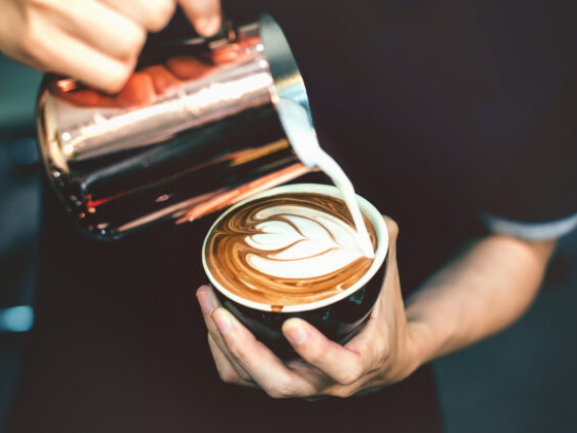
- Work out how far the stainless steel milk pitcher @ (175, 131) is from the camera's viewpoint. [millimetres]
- Approximately 273mm.
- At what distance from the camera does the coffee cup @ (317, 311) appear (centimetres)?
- It's 30.4cm away.
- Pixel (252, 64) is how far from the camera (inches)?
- It's roughly 10.8in from the lens.
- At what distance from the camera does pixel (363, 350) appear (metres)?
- Depth: 0.323m.
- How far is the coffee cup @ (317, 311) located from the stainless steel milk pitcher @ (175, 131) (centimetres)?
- About 10.8cm.
